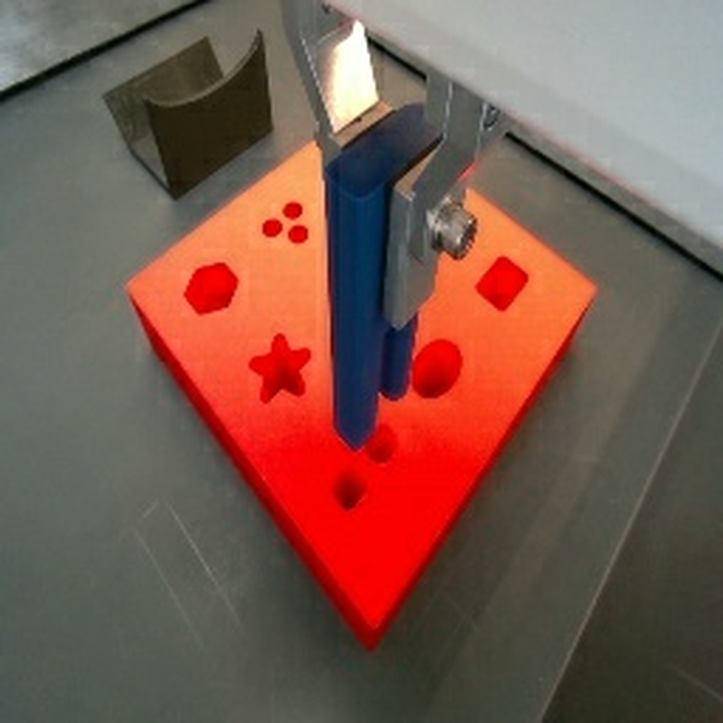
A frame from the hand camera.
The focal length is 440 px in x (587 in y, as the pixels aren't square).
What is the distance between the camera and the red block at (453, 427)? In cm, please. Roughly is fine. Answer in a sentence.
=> The distance from the camera to the red block at (453, 427) is 25 centimeters.
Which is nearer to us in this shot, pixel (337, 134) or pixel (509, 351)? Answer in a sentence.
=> Of pixel (337, 134) and pixel (509, 351), the one in front from the camera's view is pixel (337, 134).
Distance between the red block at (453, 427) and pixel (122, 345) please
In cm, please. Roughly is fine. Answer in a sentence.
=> distance from the red block at (453, 427) to pixel (122, 345) is roughly 25 centimeters
